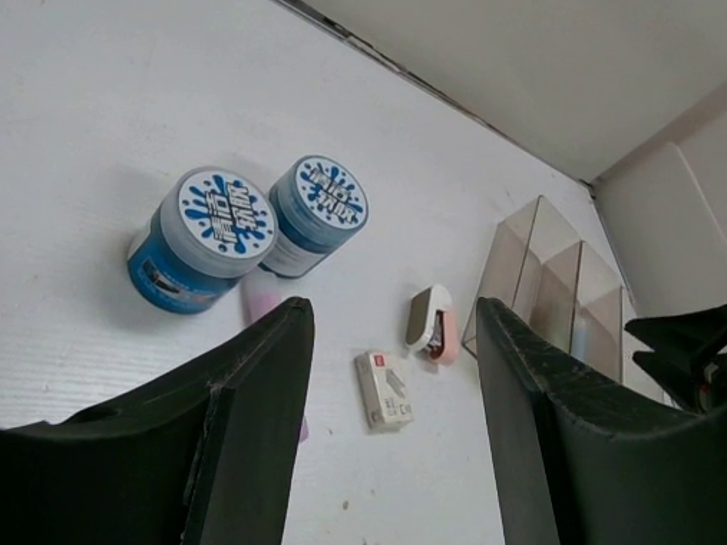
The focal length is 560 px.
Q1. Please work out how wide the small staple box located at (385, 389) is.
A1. approx. 32 mm

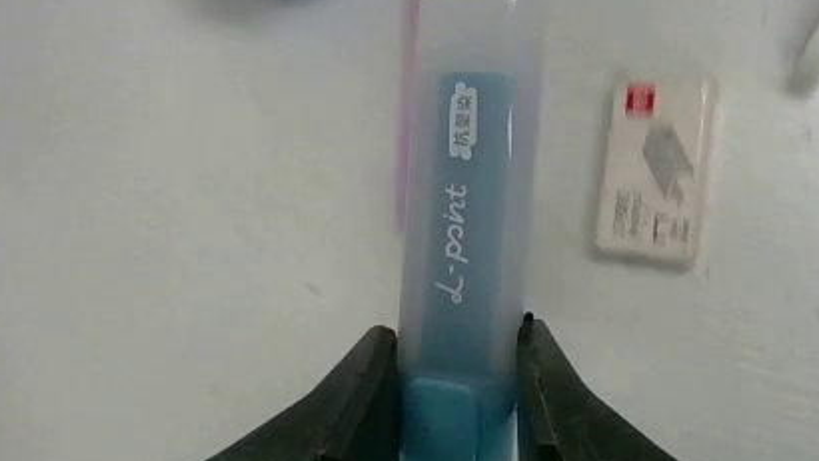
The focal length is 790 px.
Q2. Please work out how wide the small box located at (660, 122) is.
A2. approx. 29 mm

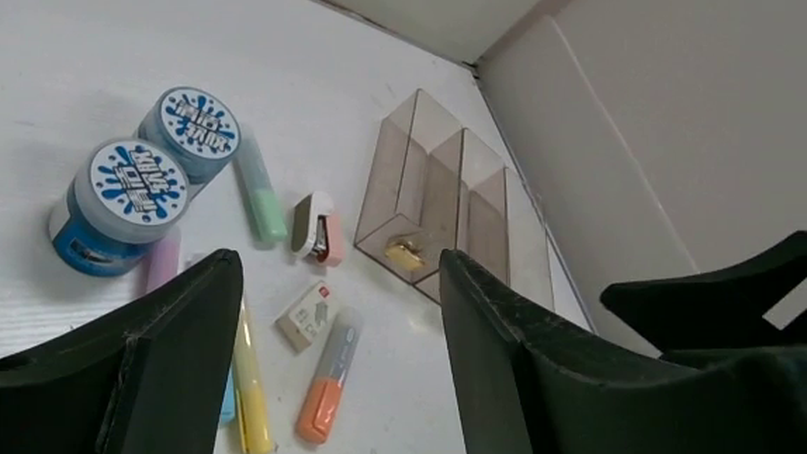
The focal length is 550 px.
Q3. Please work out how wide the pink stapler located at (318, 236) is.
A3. approx. 43 mm

